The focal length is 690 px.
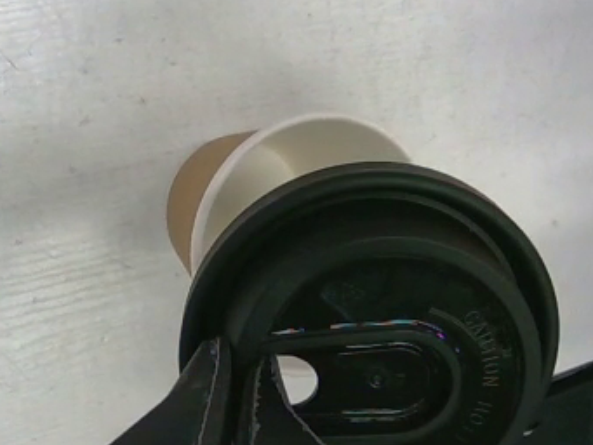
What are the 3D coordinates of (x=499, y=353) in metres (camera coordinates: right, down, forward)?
(0.044, 0.029, 0.148)

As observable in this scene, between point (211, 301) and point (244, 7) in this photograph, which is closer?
point (211, 301)

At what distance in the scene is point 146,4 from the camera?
27.7cm

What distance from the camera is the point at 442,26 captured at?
1.097ft

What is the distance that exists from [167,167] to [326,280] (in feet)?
0.549

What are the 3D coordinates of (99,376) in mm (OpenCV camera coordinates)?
(-87, 68, 295)

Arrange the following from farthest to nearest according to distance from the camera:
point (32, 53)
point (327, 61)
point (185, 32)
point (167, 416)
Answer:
point (327, 61), point (185, 32), point (32, 53), point (167, 416)

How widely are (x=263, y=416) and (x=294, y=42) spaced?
0.233 m

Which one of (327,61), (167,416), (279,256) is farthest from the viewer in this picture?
(327,61)

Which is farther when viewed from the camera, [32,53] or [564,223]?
[564,223]

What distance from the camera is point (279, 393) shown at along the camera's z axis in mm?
110

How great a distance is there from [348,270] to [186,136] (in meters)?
0.170

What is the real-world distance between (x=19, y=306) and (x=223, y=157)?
0.107 metres

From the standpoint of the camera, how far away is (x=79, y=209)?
28.0 centimetres

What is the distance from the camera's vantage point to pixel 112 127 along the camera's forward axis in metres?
0.280

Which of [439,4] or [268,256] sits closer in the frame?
[268,256]

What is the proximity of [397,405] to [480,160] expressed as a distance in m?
0.230

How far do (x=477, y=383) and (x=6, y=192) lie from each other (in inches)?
7.85

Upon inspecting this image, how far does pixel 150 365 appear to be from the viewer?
0.997 feet

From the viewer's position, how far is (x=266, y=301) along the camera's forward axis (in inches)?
5.32

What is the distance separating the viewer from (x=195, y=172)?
256 millimetres

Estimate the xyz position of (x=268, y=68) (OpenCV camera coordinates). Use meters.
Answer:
(-0.012, -0.066, 0.303)

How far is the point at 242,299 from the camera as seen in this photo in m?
0.140
